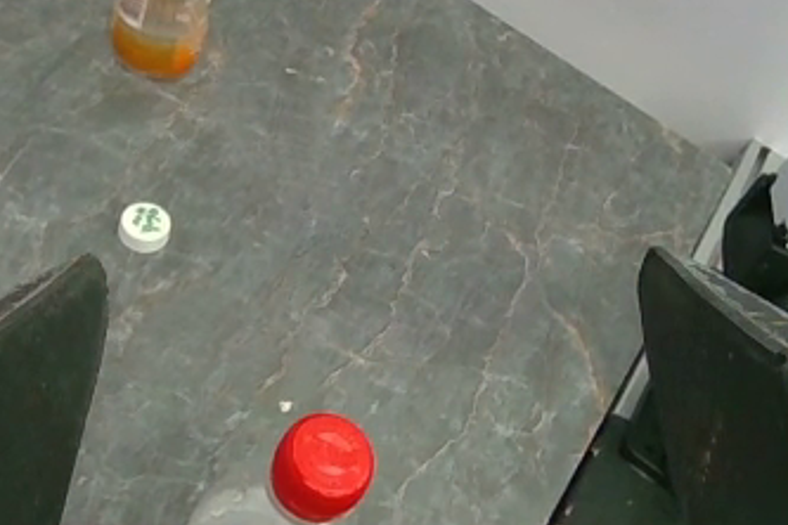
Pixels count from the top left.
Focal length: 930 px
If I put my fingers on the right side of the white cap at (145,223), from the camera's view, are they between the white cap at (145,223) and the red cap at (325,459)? yes
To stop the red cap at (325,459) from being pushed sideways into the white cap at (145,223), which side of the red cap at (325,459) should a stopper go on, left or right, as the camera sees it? left
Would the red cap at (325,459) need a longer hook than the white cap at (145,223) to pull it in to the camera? no
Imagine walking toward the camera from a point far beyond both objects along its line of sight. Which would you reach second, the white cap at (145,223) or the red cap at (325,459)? the red cap
